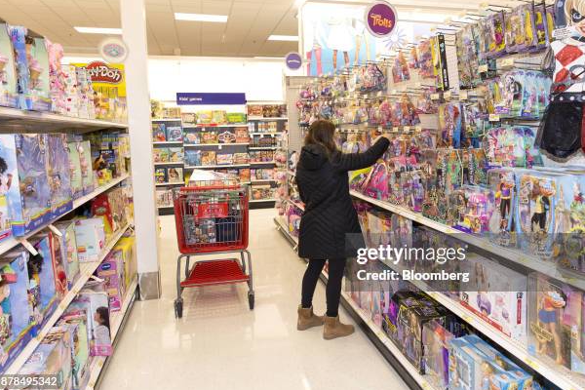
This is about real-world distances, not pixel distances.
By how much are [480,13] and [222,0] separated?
6604mm

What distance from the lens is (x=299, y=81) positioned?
5.88 meters

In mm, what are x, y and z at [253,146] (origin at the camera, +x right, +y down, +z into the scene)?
(-888, -1085, 9399)

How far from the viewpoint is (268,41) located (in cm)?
1113

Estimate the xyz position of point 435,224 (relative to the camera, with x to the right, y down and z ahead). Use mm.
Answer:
(744, 155, 2179)

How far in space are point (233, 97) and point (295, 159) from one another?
426cm

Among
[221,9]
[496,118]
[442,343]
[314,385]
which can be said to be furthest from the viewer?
[221,9]

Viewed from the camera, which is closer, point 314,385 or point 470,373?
point 470,373

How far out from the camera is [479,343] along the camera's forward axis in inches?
78.9

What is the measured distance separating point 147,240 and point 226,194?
3.12ft

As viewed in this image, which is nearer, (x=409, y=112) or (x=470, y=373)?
(x=470, y=373)

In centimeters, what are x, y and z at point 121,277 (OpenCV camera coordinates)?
(-141, 68, 344)

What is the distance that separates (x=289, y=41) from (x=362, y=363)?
391 inches

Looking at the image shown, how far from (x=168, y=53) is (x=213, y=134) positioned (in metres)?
4.49

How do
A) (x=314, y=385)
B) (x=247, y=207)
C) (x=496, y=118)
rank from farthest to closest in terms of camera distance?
(x=247, y=207), (x=314, y=385), (x=496, y=118)

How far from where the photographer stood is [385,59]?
10.7ft

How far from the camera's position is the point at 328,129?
295 centimetres

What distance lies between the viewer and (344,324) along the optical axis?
332 cm

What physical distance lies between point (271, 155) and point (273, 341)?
22.0 ft

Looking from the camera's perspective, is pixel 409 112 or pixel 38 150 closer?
pixel 38 150

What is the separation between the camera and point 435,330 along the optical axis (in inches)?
87.9

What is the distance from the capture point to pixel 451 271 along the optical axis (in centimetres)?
224

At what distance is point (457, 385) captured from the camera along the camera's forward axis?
2.00 m
